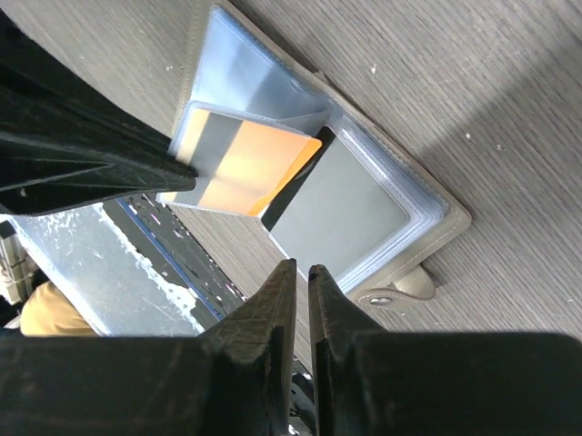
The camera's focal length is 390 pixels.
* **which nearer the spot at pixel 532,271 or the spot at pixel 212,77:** the spot at pixel 532,271
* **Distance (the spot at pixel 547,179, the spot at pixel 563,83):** 3.3 cm
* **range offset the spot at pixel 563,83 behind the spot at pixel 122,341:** 8.3 cm
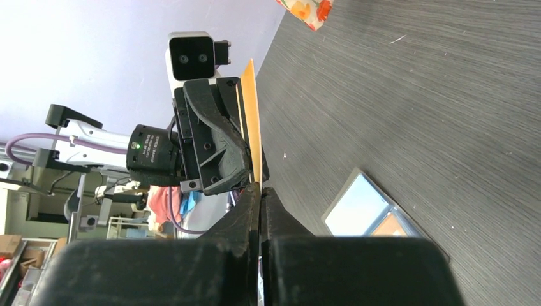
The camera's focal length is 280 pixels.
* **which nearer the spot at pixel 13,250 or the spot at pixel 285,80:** the spot at pixel 285,80
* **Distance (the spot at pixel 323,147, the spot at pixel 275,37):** 42.0 cm
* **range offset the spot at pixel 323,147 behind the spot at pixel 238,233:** 39.7 cm
